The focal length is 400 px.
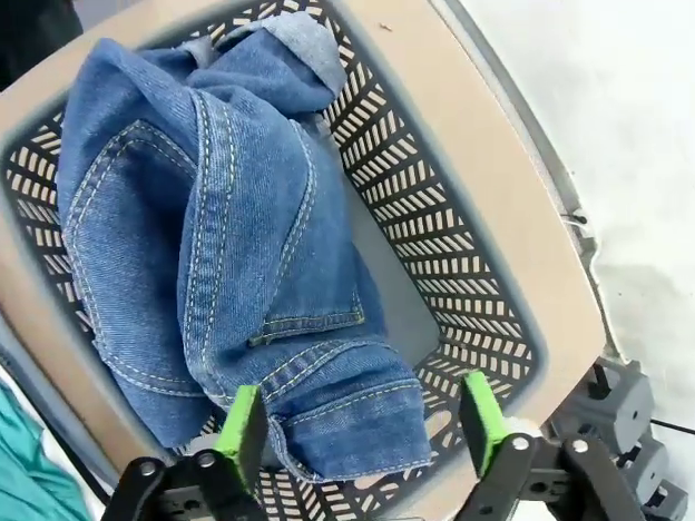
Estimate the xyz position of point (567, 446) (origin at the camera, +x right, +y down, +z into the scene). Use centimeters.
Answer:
(6.0, 5.1, 9.0)

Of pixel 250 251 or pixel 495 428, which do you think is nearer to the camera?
pixel 495 428

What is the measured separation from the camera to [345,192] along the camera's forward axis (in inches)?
13.11

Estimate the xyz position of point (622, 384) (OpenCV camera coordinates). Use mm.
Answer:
(1062, 480, 1252)

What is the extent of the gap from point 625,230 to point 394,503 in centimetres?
158.6

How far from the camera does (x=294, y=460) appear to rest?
0.20 m

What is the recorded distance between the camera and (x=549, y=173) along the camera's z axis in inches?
59.23

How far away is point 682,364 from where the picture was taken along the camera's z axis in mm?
1281

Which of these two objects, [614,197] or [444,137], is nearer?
[444,137]

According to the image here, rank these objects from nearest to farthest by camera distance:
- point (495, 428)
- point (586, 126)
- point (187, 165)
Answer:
point (495, 428) < point (187, 165) < point (586, 126)

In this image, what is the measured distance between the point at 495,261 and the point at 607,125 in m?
1.36

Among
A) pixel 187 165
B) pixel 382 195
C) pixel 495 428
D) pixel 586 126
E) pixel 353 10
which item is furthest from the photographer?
pixel 586 126

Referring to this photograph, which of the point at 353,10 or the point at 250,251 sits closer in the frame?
the point at 250,251

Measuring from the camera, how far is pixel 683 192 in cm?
102.0

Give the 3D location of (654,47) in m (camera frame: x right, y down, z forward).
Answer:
(0.935, -0.653, 0.840)

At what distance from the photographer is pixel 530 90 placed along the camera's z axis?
139.3 cm

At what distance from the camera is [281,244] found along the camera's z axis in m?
0.17

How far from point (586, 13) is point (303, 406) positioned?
4.691 ft

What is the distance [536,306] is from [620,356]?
5.647 ft

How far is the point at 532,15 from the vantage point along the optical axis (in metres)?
1.15

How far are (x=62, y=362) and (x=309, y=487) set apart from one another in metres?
0.22

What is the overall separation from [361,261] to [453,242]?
0.08 meters

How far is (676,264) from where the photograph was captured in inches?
45.97
